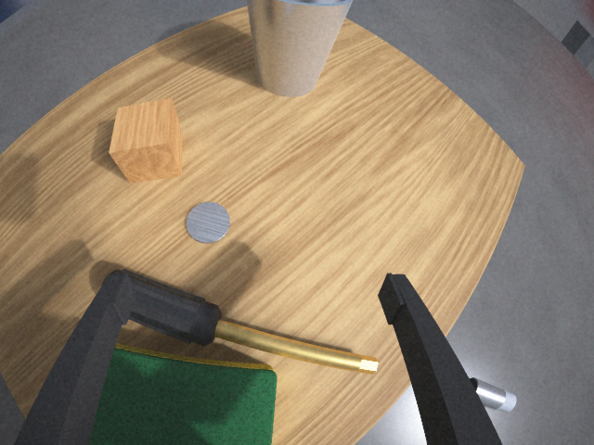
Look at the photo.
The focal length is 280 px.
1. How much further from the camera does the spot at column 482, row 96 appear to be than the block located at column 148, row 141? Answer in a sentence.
The range offset of the spot at column 482, row 96 beyond the block located at column 148, row 141 is 5.0 inches.
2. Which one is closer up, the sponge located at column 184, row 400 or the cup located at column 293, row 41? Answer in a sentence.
In the depth comparison of the sponge located at column 184, row 400 and the cup located at column 293, row 41, the closer one is the sponge.
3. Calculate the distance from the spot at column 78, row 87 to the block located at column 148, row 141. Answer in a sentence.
The spot at column 78, row 87 and the block located at column 148, row 141 sit about 6.0 inches from each other.
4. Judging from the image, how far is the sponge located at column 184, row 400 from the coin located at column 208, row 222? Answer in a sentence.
Measured point to point, the sponge located at column 184, row 400 and the coin located at column 208, row 222 are 3.7 inches apart.
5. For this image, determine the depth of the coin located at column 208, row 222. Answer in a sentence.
The depth at the coin located at column 208, row 222 is 6.0 inches.
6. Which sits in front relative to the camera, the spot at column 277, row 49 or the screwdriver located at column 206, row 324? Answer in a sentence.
Between the screwdriver located at column 206, row 324 and the spot at column 277, row 49, the nearer to the camera turns out to be the screwdriver located at column 206, row 324.
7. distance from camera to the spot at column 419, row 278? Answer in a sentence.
Looking through the camera, the spot at column 419, row 278 is about 6.4 inches away.
